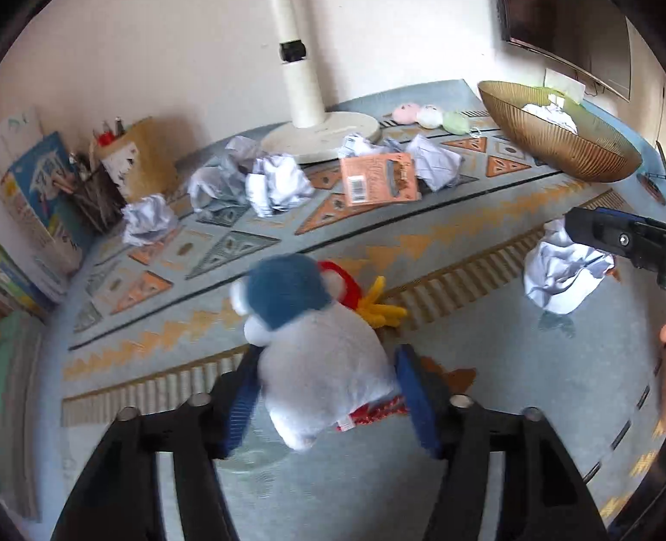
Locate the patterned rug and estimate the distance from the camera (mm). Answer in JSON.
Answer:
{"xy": [504, 402], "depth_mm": 101}

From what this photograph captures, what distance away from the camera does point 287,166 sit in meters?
0.194

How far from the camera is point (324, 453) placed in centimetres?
10.2

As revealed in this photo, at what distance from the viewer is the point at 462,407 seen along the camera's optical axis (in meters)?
0.067

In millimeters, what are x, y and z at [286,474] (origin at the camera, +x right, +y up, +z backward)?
(-22, -97, -97)

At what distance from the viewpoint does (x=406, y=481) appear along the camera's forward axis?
88 millimetres

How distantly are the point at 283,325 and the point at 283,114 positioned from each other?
38.3cm

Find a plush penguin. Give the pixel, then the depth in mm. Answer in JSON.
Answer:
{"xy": [314, 350], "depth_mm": 95}

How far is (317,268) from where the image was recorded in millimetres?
121

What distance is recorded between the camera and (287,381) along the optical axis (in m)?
0.089

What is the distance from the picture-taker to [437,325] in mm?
137

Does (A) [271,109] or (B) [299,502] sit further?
(A) [271,109]

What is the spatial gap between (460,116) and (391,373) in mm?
330

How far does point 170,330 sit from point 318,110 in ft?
1.039

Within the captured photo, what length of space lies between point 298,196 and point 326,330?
0.142 metres

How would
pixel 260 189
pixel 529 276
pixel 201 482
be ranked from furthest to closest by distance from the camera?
1. pixel 260 189
2. pixel 529 276
3. pixel 201 482

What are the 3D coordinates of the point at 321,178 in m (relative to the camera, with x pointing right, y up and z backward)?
(-0.011, 0.093, -0.254)

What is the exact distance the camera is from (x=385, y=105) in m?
0.373

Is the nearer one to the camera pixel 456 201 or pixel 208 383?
pixel 208 383
